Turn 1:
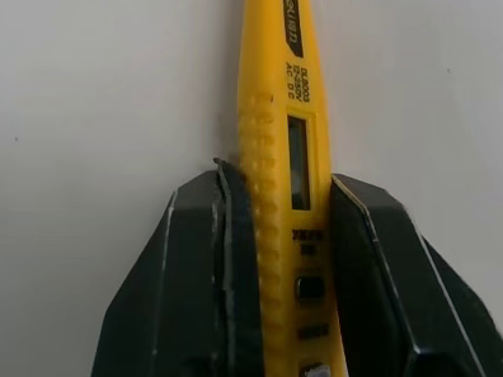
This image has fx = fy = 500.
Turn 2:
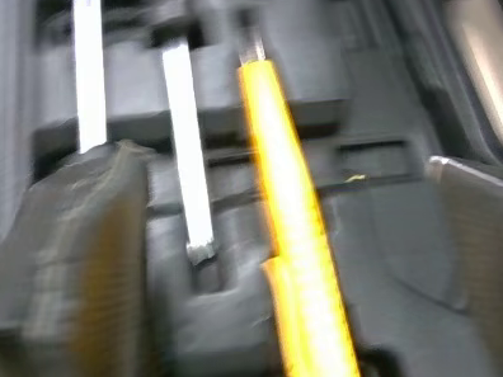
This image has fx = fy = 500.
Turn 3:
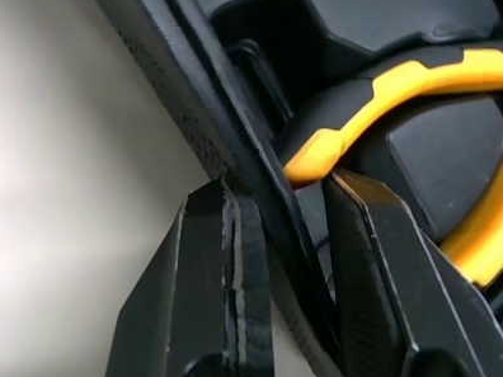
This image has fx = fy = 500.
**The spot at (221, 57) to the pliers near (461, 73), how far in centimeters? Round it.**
6 centimetres

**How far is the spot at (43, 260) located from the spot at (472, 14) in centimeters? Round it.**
12 centimetres

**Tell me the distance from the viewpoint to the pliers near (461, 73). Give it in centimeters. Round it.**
11 centimetres

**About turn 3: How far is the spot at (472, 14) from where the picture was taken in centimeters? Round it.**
12 centimetres

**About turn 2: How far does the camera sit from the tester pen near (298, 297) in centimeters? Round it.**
12 centimetres

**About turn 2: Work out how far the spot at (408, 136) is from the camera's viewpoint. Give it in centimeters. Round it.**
15 centimetres

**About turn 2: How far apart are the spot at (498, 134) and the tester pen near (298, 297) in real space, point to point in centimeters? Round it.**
9 centimetres

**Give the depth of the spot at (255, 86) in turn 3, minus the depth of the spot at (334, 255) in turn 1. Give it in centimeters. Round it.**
2 centimetres

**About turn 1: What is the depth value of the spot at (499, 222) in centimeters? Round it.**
9 centimetres

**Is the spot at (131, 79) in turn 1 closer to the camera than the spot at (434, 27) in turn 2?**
yep

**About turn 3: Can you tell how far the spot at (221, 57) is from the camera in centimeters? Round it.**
8 centimetres

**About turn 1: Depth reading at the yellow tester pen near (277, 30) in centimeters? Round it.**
10 centimetres

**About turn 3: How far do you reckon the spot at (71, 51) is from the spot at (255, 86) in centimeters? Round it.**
4 centimetres

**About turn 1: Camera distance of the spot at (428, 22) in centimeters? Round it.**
10 centimetres

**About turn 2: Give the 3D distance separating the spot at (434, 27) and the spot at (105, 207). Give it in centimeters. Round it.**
15 centimetres

